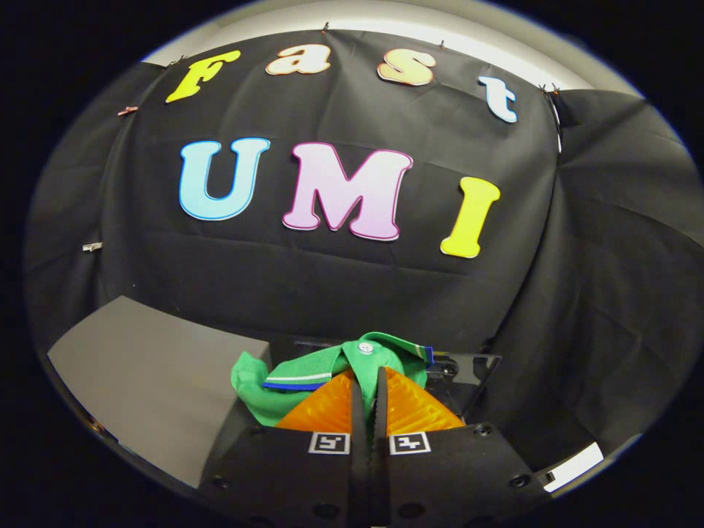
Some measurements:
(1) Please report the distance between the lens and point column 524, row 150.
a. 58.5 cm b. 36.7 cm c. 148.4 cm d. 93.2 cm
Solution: a. 58.5 cm
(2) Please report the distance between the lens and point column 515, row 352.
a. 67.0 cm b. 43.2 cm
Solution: a. 67.0 cm
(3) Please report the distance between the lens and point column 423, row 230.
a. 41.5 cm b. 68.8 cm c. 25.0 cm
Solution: b. 68.8 cm
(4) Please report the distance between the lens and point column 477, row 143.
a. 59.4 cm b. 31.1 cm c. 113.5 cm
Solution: a. 59.4 cm
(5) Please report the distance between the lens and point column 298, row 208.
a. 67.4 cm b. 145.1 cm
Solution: a. 67.4 cm
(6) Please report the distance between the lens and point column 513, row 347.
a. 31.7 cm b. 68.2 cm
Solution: b. 68.2 cm
